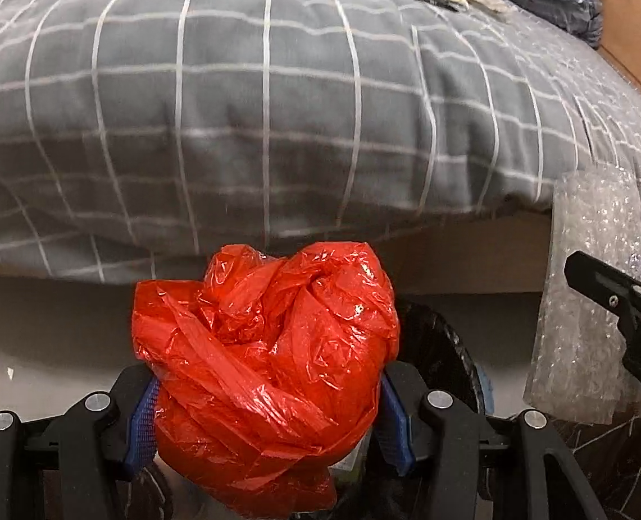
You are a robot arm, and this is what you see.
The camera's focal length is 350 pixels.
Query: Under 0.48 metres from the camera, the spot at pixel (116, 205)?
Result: yep
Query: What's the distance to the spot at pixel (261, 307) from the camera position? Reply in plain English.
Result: 0.086 metres or so.
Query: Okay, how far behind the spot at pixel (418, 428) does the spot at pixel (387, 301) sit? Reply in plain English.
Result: Something like 0.022 metres.
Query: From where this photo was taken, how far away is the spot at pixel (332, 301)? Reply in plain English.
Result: Roughly 0.090 metres from the viewpoint.
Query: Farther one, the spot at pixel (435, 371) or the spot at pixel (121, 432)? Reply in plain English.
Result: The spot at pixel (435, 371) is deeper.
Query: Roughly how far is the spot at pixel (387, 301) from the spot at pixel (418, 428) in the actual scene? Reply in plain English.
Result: I'd say 0.035 metres.
